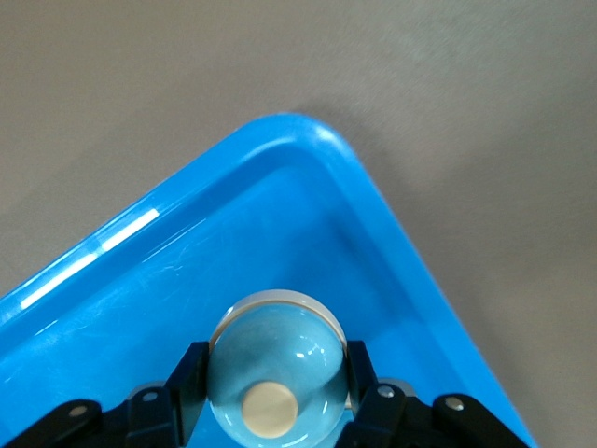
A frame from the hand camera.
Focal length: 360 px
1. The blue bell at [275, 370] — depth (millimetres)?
roughly 127 millimetres
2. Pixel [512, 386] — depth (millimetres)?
roughly 217 millimetres
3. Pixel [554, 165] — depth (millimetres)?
roughly 193 millimetres
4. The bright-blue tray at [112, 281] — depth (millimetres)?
roughly 205 millimetres
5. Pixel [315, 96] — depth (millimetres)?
roughly 192 millimetres
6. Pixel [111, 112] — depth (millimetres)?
roughly 197 millimetres
